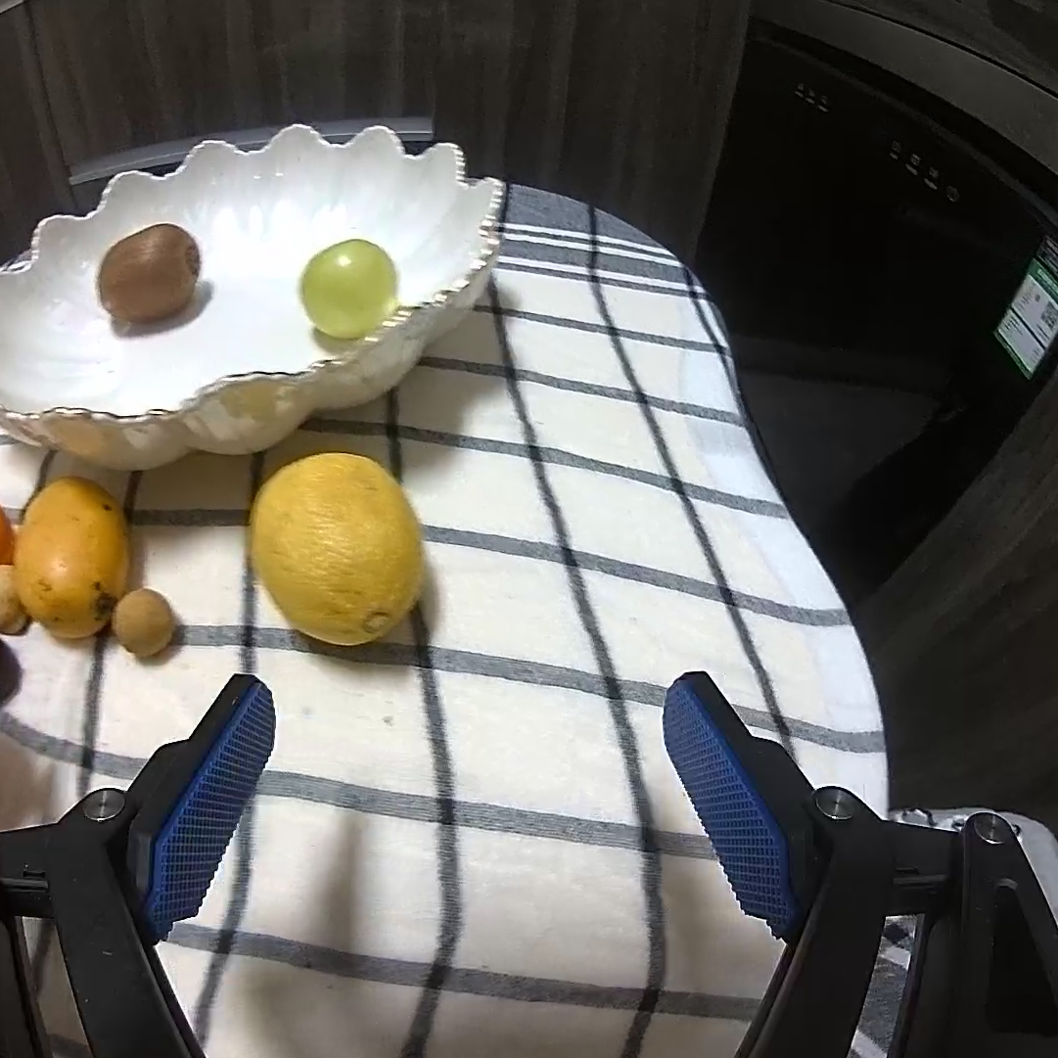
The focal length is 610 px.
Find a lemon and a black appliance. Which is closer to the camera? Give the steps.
Lemon: pixel (331, 529), depth ≈ 16.6 cm
Black appliance: pixel (907, 248), depth ≈ 35.1 cm
Depths: 16.6 < 35.1
Answer: lemon
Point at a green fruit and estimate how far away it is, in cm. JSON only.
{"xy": [347, 283], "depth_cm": 25.2}
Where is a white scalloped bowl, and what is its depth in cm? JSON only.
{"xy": [244, 389], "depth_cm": 17.5}
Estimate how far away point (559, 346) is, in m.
0.297
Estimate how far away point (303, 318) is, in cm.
29.7
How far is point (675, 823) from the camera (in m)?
0.160
